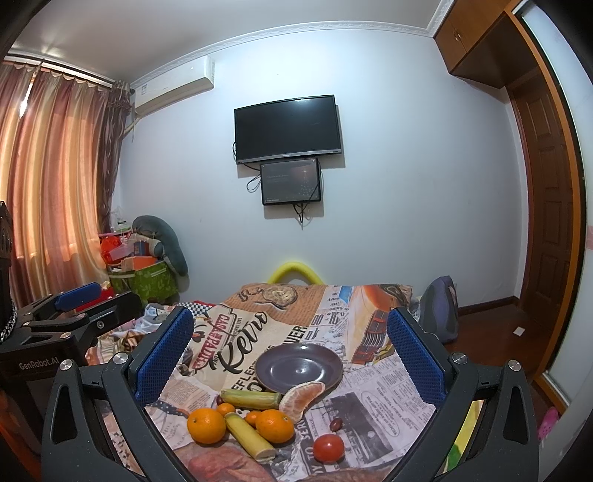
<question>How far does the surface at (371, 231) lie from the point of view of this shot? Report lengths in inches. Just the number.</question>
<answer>58.8</answer>
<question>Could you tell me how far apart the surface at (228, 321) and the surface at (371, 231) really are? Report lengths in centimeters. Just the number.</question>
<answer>115.4</answer>
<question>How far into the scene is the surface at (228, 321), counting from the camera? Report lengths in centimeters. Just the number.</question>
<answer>68.6</answer>
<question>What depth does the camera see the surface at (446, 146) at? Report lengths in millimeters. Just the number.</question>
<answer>1285</answer>
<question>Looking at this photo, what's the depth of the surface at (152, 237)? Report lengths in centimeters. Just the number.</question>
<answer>157.5</answer>
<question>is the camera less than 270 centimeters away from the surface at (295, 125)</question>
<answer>Yes</answer>
